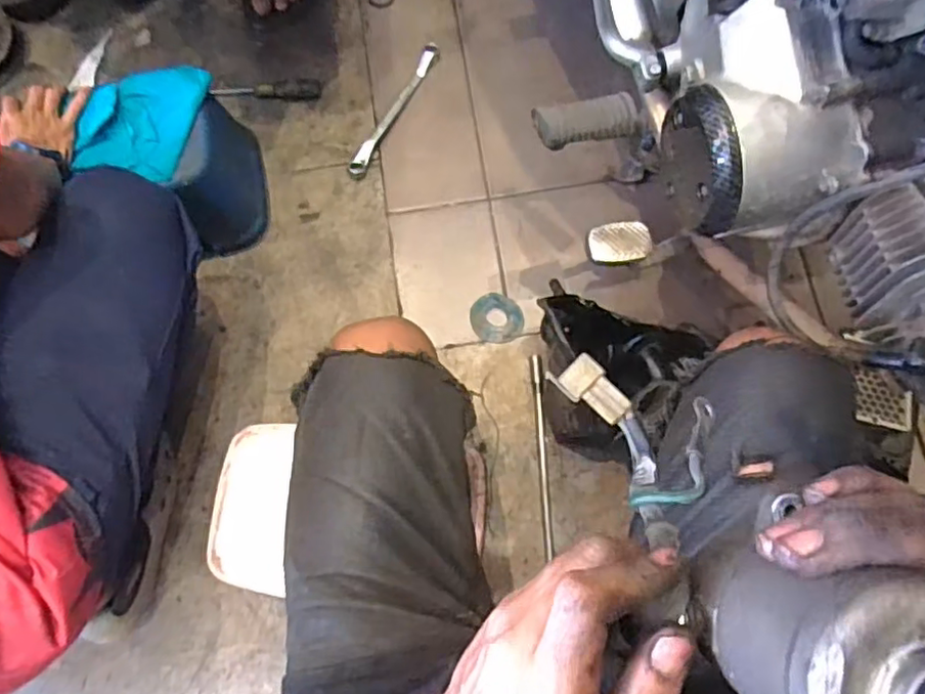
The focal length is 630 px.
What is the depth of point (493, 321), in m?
0.837
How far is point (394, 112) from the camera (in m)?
0.930
